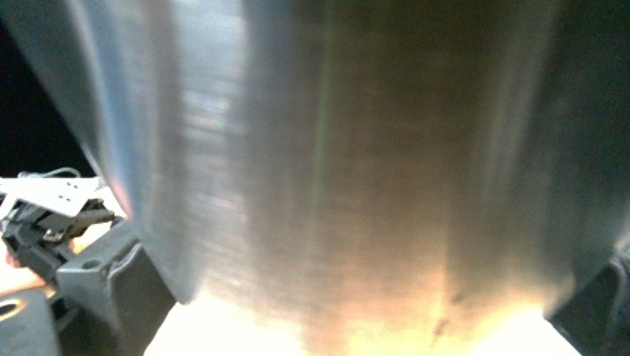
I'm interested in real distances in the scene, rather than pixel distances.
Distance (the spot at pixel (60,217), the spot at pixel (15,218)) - 36 millimeters
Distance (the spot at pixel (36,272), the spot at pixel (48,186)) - 89 millimeters
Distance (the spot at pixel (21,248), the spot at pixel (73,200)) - 64 millimeters
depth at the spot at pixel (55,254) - 338 millimeters
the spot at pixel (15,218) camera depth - 324 millimeters
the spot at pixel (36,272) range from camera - 331 millimeters
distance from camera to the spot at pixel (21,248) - 325 millimeters
